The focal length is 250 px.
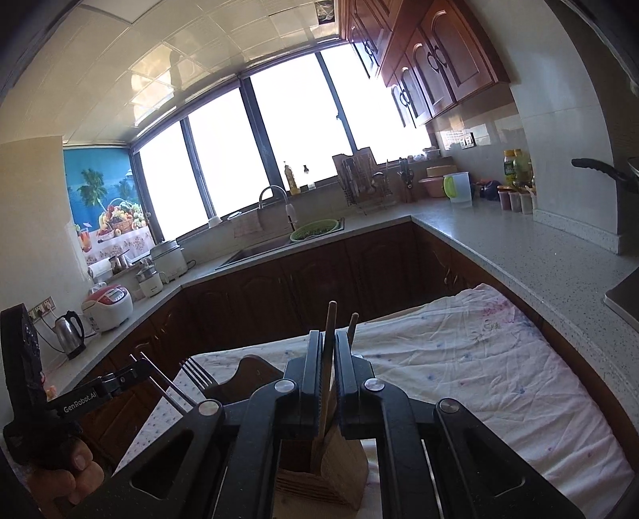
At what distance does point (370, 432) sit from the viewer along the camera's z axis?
6.5cm

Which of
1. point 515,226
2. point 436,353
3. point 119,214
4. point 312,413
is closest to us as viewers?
point 312,413

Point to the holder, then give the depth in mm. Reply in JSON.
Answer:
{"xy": [340, 467], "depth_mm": 150}

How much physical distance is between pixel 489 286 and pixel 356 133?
166.1 centimetres

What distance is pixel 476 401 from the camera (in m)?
0.247

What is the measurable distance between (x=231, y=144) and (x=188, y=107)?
0.634m

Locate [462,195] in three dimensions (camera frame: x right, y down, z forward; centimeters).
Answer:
(63.0, -36.3, 96.1)

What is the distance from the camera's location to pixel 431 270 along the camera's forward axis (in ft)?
3.336

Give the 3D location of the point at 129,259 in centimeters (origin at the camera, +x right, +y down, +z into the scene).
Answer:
(-161.2, -12.4, 155.6)

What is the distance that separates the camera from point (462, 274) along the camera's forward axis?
676mm

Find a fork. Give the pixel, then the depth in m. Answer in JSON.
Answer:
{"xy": [196, 373], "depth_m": 0.226}

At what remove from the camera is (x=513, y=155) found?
2.410 ft

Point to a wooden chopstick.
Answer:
(330,319)

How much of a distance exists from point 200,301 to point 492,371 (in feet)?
5.062

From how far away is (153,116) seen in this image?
60.80 inches

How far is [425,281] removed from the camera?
1172 mm

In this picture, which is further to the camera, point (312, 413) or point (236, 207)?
point (236, 207)

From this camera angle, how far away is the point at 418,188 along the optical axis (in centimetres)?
145.8

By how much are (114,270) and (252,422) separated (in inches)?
79.47

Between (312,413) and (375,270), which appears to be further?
(375,270)
